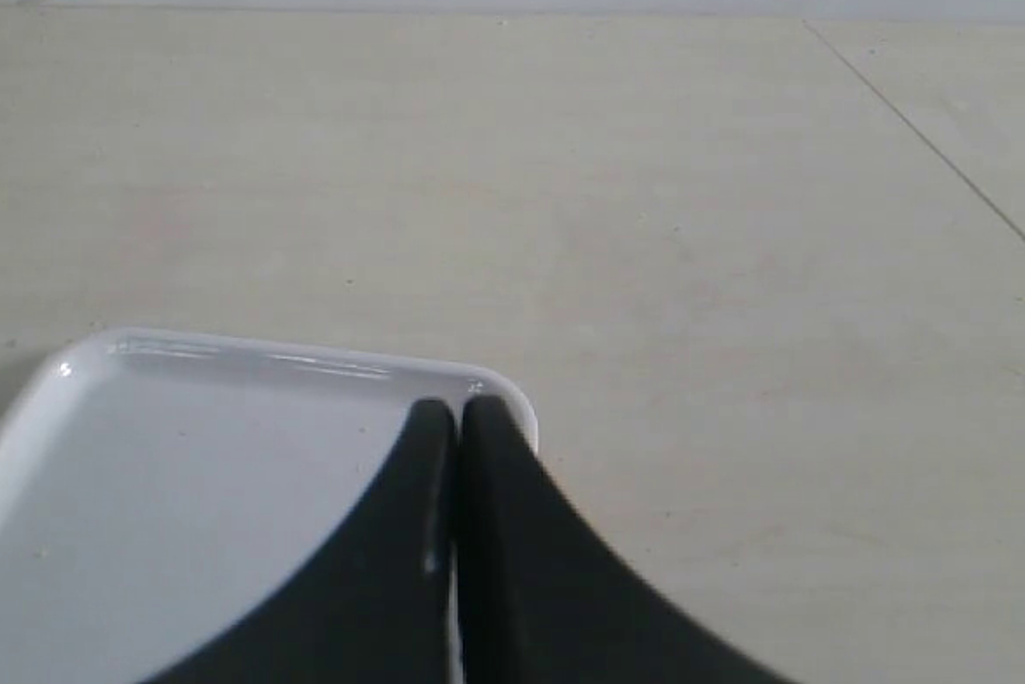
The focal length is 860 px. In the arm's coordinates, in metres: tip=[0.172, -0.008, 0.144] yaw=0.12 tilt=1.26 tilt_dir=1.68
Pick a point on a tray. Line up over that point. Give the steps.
Tray: at (164, 474)
Spot straight below the gripper: below the image
Offset right in the image ≈ -0.101 m
Offset up in the image ≈ 0.118 m
Image right, in the arm's axes = (cos(yaw), sin(yaw)) = (cos(0.12), sin(0.12)) = (0.993, 0.120)
Image up, in the arm's axes = (-sin(yaw), cos(yaw)) = (-0.120, 0.993)
Move = offset right * image right + offset up * image up = -0.101 * (0.993, 0.120) + 0.118 * (-0.120, 0.993) = (-0.114, 0.105) m
Target = tip + move = (0.172, -0.008) + (-0.114, 0.105) = (0.058, 0.097) m
Length of the move = sqrt((-0.114)^2 + 0.105^2) = 0.155 m
Lined up before moving (within 0.02 m)? 0.155 >= 0.02, so no
